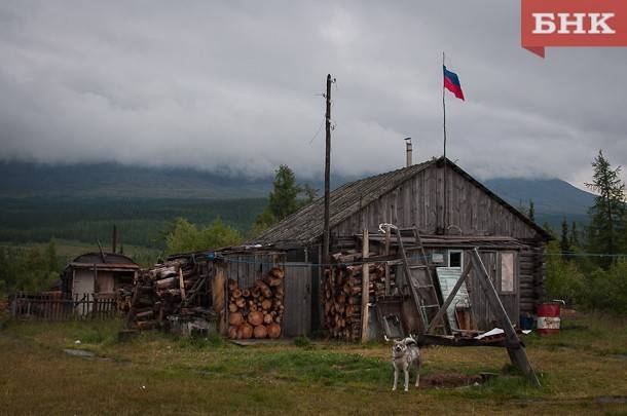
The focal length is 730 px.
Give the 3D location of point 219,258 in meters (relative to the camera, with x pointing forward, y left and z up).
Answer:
(24.78, 3.18, -1.70)

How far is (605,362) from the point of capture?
18.3 m

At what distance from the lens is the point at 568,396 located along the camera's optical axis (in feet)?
42.9

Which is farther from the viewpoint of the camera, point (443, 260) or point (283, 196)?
point (283, 196)

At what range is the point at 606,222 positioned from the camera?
52250 mm

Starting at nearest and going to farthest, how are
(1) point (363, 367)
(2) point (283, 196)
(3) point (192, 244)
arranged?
(1) point (363, 367), (3) point (192, 244), (2) point (283, 196)

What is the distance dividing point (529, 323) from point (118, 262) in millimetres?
24278

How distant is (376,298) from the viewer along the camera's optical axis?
79.3ft

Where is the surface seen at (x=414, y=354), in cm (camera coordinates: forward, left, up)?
(1433, -198, -287)

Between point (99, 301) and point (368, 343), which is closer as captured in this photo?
point (368, 343)

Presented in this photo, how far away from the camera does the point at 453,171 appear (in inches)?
1131

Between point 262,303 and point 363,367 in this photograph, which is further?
point 262,303

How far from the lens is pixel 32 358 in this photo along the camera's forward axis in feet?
58.1

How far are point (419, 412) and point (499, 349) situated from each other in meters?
10.4

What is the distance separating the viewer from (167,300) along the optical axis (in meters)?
26.4

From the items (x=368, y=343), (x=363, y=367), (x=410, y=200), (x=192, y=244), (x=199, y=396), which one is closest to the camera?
(x=199, y=396)

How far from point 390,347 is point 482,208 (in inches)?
365

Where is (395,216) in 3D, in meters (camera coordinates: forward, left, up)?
(27.38, -3.05, -0.31)

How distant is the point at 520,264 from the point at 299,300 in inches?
365

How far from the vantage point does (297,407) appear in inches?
470

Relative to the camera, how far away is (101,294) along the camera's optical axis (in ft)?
116

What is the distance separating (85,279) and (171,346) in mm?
21478

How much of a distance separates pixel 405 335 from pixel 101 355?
32.3 feet
